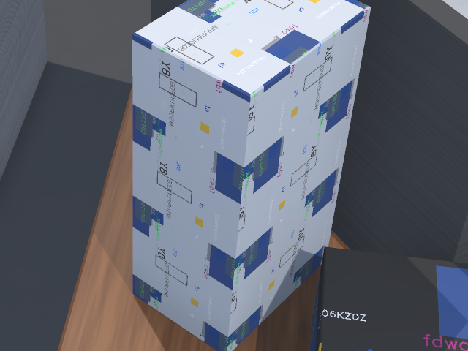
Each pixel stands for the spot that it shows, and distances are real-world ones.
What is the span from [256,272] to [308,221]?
0.044 meters

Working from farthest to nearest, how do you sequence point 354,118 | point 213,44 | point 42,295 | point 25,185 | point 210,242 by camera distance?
1. point 25,185
2. point 42,295
3. point 354,118
4. point 210,242
5. point 213,44

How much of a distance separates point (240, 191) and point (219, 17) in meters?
0.077

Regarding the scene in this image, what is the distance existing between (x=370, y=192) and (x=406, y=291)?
0.253 feet

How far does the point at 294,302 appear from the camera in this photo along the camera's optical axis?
0.564 m

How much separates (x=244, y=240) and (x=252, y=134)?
65 mm

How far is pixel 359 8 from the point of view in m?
0.473

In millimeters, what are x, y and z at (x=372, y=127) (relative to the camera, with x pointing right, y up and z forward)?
(71, 25, 538)

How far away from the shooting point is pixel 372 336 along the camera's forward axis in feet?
1.564

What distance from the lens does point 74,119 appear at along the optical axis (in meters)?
1.857

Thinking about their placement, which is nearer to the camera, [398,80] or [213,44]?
[213,44]

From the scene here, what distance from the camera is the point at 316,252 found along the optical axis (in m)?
0.571

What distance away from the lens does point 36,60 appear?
1888mm

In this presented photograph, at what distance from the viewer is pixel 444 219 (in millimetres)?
512

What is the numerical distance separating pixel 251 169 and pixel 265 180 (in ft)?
0.065

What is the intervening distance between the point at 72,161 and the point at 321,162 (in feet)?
4.261

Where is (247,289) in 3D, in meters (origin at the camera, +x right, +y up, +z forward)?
(0.007, -0.056, 0.514)

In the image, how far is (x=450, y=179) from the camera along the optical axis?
49.7 centimetres

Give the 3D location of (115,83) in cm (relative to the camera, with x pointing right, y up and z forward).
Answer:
(-22.0, 17.0, 194.1)

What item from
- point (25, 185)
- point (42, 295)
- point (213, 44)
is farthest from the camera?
point (25, 185)

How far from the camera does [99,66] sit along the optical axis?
6.490 ft

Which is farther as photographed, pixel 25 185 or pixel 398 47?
pixel 25 185
